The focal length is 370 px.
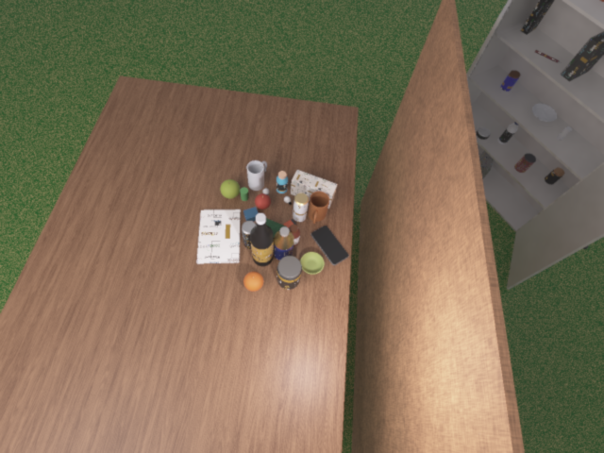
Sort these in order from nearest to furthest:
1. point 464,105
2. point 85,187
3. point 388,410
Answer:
point 464,105
point 388,410
point 85,187

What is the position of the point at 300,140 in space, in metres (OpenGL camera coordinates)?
(-0.006, 0.386, -1.641)

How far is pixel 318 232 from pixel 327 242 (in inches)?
2.08

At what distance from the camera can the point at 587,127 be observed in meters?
2.055

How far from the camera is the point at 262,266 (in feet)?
4.419

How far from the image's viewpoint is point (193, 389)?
1.141 metres

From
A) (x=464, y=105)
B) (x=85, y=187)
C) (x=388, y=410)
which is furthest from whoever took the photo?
(x=85, y=187)

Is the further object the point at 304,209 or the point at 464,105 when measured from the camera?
the point at 304,209

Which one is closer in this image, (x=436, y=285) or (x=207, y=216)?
(x=436, y=285)

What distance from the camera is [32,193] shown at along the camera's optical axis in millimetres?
2365

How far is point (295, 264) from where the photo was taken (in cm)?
122.7

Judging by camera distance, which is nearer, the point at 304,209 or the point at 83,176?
the point at 304,209

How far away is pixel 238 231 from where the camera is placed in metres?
1.396

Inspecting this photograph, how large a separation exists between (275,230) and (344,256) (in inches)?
10.99

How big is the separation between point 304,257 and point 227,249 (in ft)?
0.932

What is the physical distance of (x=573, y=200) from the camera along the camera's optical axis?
6.424 ft

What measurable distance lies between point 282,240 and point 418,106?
29.83 inches

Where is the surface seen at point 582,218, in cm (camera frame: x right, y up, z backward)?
(138.3, 4.0, -180.9)

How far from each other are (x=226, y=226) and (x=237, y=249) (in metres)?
0.108

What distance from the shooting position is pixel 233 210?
1437mm

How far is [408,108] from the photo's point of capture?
158.2 centimetres

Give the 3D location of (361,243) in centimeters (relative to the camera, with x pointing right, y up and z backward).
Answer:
(37.1, -10.2, -227.2)

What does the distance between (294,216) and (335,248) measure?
19.9 centimetres
